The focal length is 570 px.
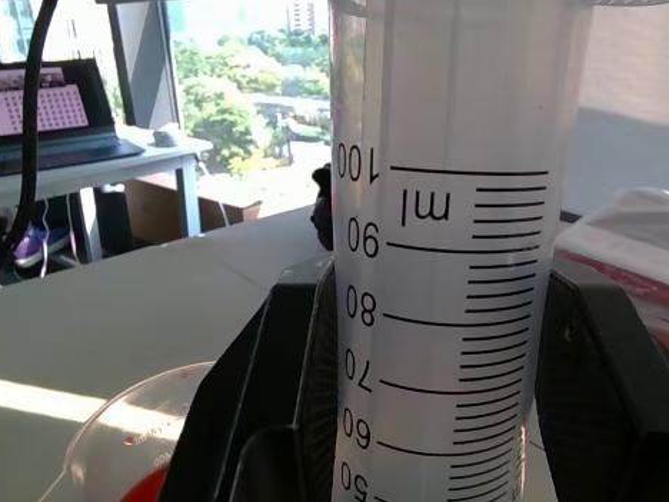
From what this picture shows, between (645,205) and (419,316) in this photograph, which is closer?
(419,316)

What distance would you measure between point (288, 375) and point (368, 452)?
0.094 feet

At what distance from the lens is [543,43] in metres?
0.067

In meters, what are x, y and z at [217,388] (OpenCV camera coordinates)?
(-0.013, 0.016, 0.065)

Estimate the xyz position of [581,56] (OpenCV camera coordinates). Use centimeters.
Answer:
(3.2, -2.5, 7.1)

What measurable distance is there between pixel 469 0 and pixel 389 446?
6.2 cm

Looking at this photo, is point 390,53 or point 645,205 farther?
point 645,205

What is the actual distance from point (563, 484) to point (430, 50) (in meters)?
0.059

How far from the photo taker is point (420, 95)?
6.8cm

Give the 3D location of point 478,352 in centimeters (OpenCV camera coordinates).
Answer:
(2.0, 1.4, 7.7)

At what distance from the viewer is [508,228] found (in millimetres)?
71

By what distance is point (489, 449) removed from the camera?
0.082m

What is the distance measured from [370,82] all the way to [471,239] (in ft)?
0.078

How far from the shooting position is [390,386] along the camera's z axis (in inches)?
3.17

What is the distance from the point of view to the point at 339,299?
84 millimetres

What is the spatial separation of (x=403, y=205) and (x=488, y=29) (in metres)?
0.023

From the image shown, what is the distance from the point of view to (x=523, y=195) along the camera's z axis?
70mm

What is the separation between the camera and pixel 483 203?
70 mm

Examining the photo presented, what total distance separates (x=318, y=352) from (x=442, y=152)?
0.096 feet

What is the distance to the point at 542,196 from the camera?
0.235ft

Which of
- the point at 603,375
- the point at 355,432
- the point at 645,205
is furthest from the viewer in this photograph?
the point at 645,205

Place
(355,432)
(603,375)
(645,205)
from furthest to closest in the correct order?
(645,205), (355,432), (603,375)

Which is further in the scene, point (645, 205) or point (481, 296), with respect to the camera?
point (645, 205)
